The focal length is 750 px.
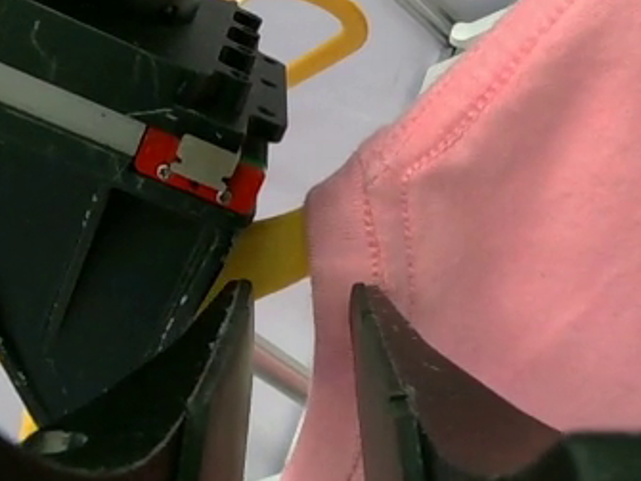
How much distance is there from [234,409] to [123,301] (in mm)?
45

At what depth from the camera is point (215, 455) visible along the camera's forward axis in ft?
0.29

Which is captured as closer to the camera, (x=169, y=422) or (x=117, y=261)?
(x=169, y=422)

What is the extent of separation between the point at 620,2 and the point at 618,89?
1.8 centimetres

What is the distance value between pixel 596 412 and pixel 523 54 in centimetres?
8.6

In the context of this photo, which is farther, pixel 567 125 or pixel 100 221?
pixel 567 125

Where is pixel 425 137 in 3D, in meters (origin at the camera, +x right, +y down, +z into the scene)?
(0.020, -0.020, 0.144)

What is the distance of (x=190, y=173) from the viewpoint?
4.49 inches

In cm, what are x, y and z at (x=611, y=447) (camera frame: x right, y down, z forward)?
(1.3, 1.0, 3.5)

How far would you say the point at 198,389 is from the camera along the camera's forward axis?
9.1cm

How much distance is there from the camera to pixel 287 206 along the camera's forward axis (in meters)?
0.82

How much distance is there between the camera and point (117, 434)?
76 mm

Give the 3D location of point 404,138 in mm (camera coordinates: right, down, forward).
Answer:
(16, -20, 144)

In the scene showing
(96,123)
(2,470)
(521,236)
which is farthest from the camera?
(521,236)

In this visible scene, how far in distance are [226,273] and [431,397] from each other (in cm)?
6.4

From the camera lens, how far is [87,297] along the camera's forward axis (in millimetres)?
142

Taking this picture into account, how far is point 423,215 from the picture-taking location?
0.486ft

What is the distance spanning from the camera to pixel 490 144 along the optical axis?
146mm

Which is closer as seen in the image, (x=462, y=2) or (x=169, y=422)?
(x=169, y=422)

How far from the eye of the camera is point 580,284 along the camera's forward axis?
16.7 cm

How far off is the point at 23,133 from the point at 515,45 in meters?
0.09

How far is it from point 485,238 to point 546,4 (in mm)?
48

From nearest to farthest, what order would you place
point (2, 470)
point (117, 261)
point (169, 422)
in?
point (2, 470) < point (169, 422) < point (117, 261)
